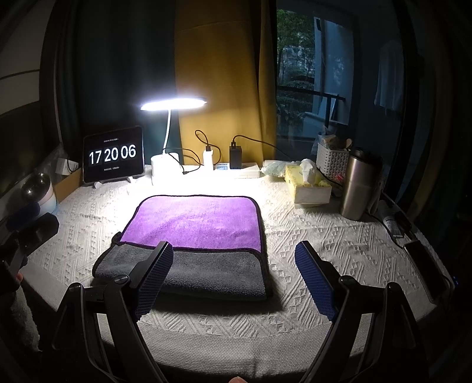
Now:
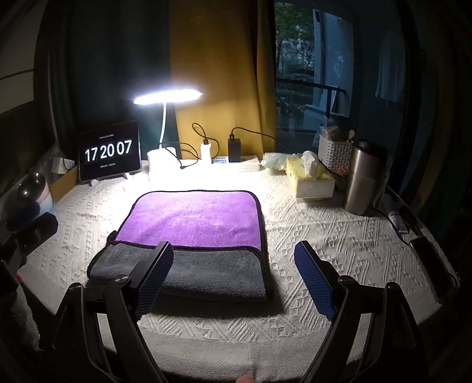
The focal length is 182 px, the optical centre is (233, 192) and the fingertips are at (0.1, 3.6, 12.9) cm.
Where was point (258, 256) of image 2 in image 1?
[258, 258]
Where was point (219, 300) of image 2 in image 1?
[222, 299]
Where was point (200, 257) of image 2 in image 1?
[203, 257]
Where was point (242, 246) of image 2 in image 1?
[243, 248]
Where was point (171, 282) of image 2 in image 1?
[176, 280]
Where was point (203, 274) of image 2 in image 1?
[206, 273]
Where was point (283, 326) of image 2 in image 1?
[282, 323]
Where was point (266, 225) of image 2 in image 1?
[266, 229]
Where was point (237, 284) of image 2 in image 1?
[239, 283]
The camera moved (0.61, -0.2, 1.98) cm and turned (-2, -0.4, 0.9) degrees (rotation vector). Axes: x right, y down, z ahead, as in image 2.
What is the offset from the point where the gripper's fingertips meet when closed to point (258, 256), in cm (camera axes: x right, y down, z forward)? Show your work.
Same point in image 1: (258, 258)
Lens distortion: small
With the camera's turn undone = (258, 258) rotated by (2, 0.4, -0.9) degrees = (260, 251)
Parallax in y = 251 - 256 = -5 px, too small to triangulate
Depth by eye ~ 27.0 cm
Right of the camera ~ 3.8 cm
Down from the camera ~ 10.1 cm
From the fingertips = (right, down, depth) - fingertips = (3.8, 10.1, 27.0) - (0.1, 3.6, 12.9) = (3.7, 6.5, 14.1) cm
If I closed now, would that point be between the fingertips? no
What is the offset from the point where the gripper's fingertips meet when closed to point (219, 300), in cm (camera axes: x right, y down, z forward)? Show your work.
Same point in image 1: (222, 299)
Lens distortion: too large to triangulate
Depth by eye ~ 21.2 cm
Right of the camera ~ -1.9 cm
Down from the camera ~ 14.5 cm
From the fingertips = (right, down, depth) - fingertips = (-1.9, 14.5, 21.2) - (0.1, 3.6, 12.9) = (-2.0, 10.9, 8.3) cm
If I closed now, would that point be between the fingertips? no
